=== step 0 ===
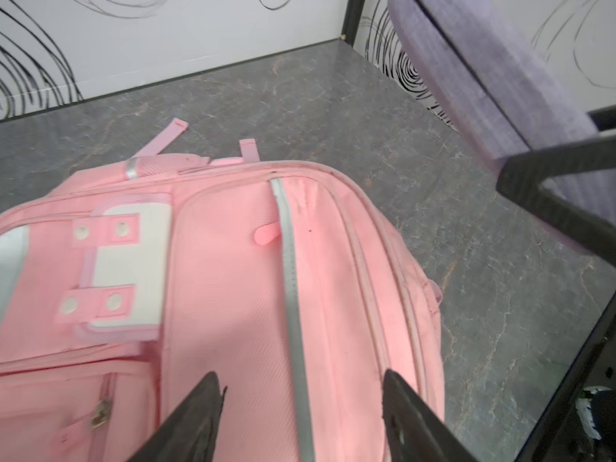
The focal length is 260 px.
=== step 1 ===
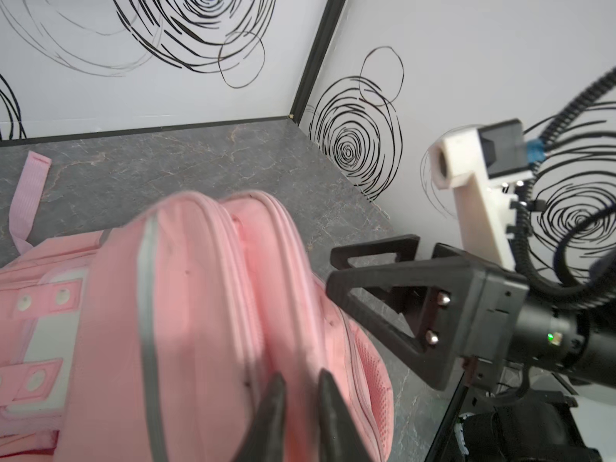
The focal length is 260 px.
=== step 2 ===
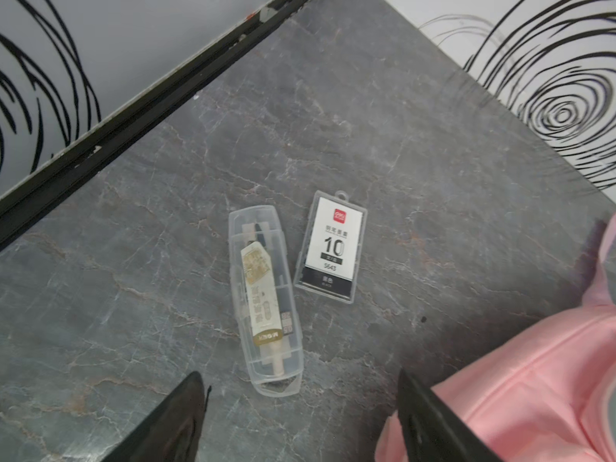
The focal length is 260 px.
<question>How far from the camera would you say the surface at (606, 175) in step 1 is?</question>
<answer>43.2 cm.</answer>
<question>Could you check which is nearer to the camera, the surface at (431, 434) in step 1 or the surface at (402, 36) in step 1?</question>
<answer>The surface at (431, 434) in step 1.</answer>
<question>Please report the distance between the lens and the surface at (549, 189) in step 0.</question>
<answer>11.1 cm.</answer>
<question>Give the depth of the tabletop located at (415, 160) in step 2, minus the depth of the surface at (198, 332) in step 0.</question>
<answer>14.5 cm.</answer>
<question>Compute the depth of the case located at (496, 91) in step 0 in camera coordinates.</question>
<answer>11.3 cm.</answer>
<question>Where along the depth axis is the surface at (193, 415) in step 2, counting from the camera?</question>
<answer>8.0 cm.</answer>
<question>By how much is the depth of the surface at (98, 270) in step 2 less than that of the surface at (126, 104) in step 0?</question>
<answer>25.1 cm.</answer>
